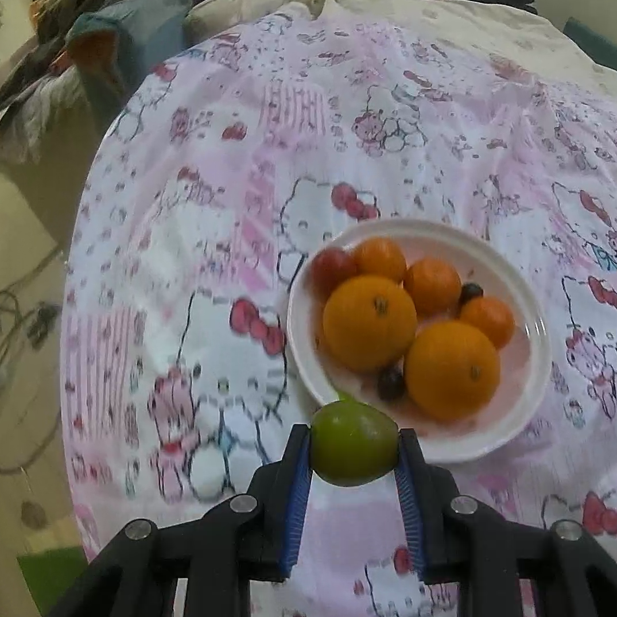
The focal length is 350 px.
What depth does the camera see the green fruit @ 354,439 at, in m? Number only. 0.107
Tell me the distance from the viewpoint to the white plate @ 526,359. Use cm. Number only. 24.9
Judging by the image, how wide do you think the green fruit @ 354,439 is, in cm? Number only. 2.8
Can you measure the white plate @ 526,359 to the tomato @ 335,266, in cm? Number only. 16.0
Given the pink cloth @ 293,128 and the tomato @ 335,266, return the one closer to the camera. tomato
